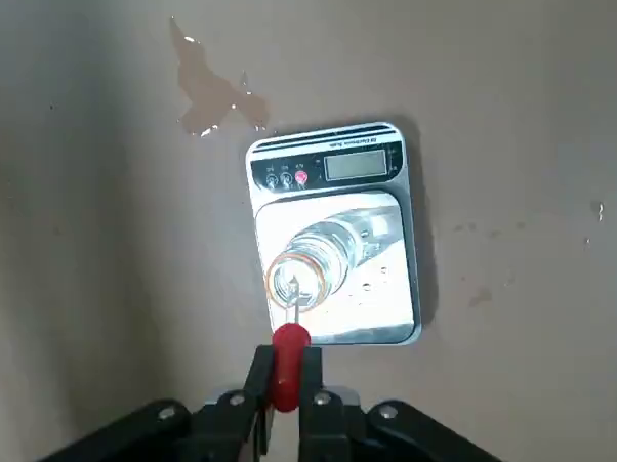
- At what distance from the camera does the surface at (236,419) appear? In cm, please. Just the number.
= 10.0
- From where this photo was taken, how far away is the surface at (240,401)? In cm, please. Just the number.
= 10.9
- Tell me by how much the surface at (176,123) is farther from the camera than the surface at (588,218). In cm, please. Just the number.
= 8.7
